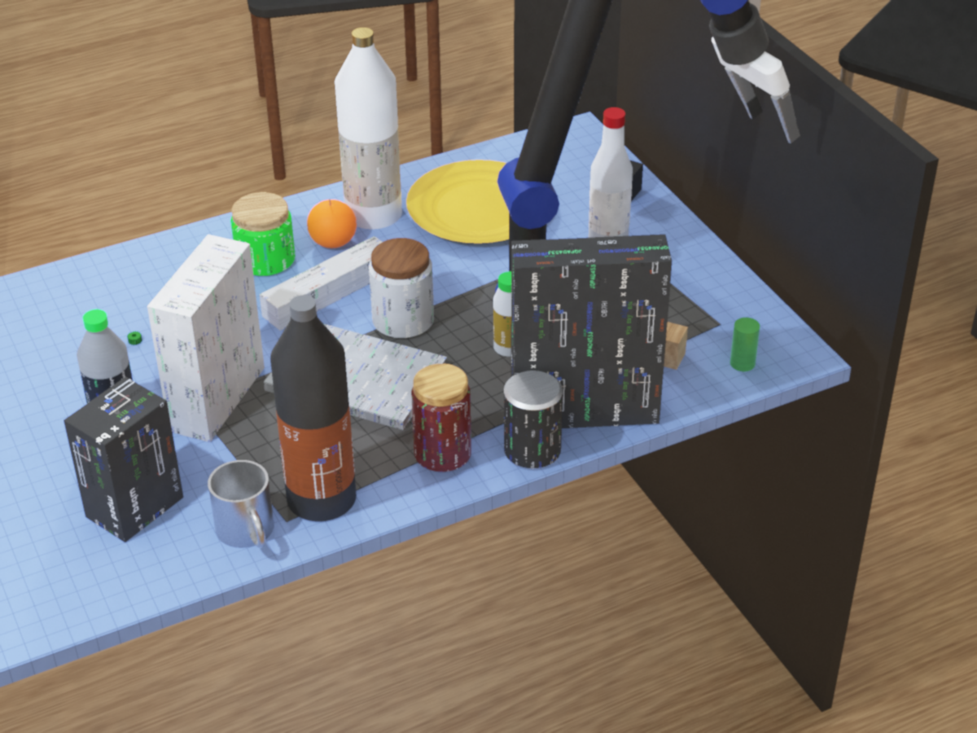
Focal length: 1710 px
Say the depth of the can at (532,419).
7.0 feet
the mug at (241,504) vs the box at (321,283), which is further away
The box
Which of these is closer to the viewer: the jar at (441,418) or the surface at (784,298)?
The jar at (441,418)
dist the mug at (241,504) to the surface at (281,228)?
1.8 feet
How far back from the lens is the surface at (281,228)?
8.1 feet
